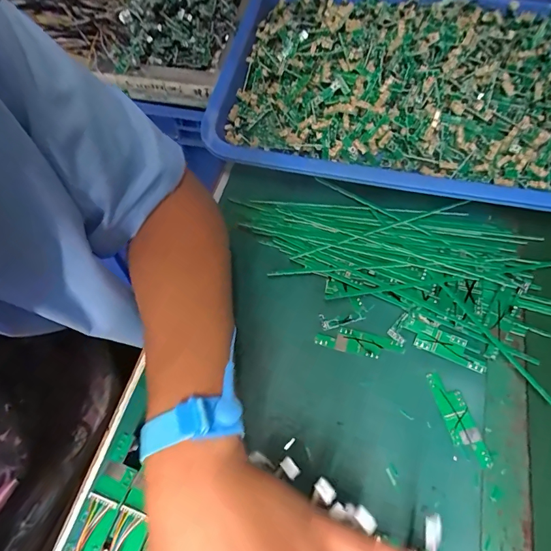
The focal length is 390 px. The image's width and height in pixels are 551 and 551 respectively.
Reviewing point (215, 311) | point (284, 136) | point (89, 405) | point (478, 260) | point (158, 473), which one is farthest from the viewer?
point (284, 136)

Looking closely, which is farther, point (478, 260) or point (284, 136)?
point (284, 136)

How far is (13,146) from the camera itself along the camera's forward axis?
215mm

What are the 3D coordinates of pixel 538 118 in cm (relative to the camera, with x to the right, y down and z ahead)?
(30.7, -18.3, 45.4)

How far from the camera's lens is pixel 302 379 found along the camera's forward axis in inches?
13.87

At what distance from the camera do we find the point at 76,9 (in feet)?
1.83

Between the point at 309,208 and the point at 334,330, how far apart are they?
142mm

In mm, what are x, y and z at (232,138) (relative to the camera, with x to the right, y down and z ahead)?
(-51, -162, 461)

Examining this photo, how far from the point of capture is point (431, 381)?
0.35 meters

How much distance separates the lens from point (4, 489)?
0.27 meters

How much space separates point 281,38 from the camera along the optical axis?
49.9 centimetres

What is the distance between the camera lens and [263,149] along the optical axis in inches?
17.36

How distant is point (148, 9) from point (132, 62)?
0.07 m

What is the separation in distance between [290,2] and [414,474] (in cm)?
59.5

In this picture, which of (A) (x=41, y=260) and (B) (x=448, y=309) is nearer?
(A) (x=41, y=260)

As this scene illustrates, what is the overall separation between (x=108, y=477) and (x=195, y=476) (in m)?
0.11

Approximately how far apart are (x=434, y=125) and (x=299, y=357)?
0.956ft

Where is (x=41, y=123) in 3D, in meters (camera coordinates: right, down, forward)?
(-0.135, -0.088, 0.225)

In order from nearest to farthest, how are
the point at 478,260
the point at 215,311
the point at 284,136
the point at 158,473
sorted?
the point at 158,473 → the point at 215,311 → the point at 478,260 → the point at 284,136

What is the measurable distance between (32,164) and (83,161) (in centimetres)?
3.2

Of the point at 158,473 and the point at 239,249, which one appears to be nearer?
the point at 158,473

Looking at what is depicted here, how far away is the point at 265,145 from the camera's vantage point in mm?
439

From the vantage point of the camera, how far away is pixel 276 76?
470 millimetres
